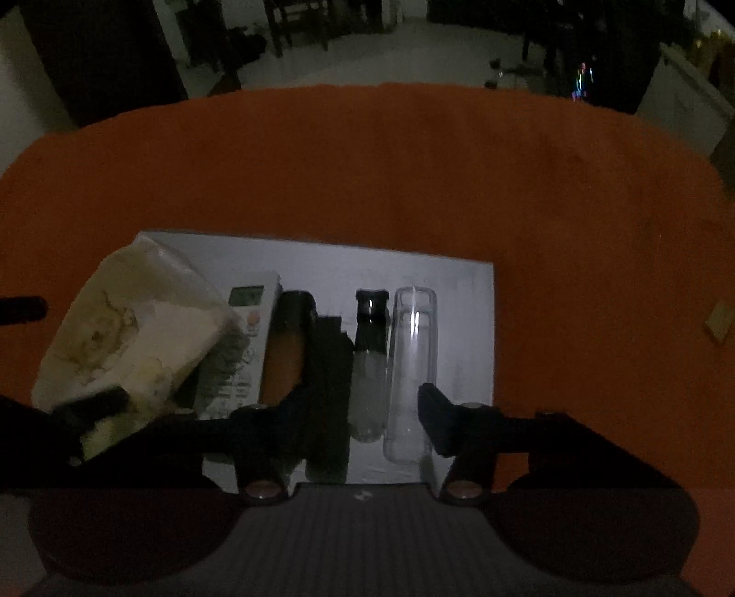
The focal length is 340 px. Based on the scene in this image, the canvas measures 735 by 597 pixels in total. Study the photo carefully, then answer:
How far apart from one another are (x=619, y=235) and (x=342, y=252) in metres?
0.303

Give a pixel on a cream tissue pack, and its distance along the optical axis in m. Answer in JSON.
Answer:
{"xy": [133, 331], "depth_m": 0.192}

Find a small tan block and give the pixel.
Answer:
(719, 321)

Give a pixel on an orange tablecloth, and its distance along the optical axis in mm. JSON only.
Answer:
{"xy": [413, 174], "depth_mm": 357}

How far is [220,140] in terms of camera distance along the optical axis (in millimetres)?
437

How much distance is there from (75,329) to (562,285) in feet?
1.283

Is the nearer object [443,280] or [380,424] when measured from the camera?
[380,424]

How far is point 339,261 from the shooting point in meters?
0.267

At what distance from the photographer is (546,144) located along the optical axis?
0.373 metres

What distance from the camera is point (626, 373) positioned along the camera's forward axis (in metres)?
0.231

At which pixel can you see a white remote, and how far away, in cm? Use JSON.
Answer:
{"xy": [248, 340], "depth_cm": 22.2}

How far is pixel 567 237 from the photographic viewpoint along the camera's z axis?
302 mm

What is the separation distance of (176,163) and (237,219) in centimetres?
20.0

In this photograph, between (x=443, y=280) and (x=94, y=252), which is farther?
(x=94, y=252)

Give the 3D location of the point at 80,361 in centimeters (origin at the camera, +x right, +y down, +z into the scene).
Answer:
(-18.9, 3.6, 17.1)

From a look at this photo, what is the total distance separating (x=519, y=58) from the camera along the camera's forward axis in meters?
1.508

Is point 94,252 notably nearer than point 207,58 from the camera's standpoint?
Yes

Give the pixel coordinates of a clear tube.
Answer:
(410,367)

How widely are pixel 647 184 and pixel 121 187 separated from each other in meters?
0.781

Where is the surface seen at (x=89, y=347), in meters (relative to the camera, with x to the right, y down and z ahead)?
(-0.183, 0.026, 0.176)

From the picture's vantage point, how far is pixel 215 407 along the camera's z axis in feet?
0.649

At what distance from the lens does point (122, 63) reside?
0.754 meters

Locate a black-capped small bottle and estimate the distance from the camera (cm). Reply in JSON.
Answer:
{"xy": [370, 362], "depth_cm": 22.1}
